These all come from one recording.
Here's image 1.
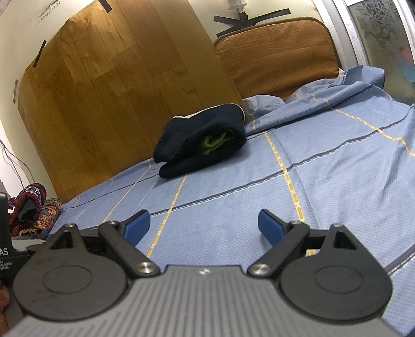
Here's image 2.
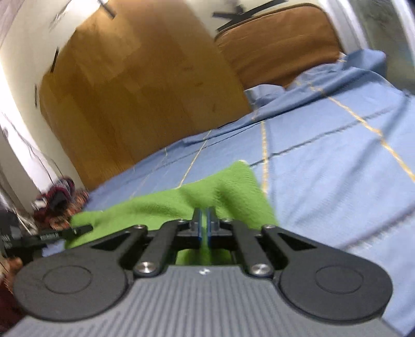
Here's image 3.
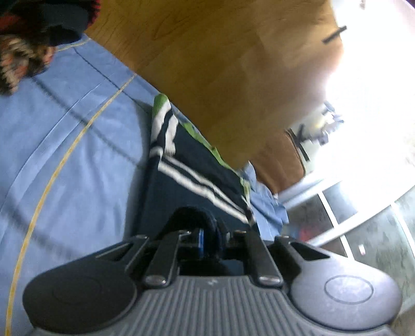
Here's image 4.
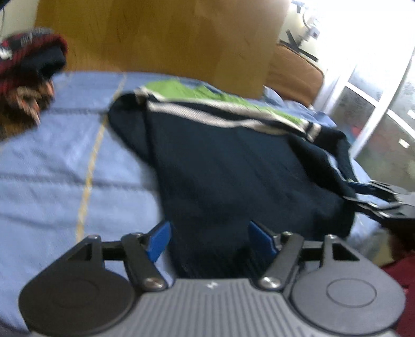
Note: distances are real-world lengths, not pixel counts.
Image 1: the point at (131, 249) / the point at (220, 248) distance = 0.092 meters
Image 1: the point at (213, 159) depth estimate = 0.304 meters
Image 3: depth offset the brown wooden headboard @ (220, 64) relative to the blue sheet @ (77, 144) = 0.247 meters
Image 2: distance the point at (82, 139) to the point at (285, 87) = 0.686 meters
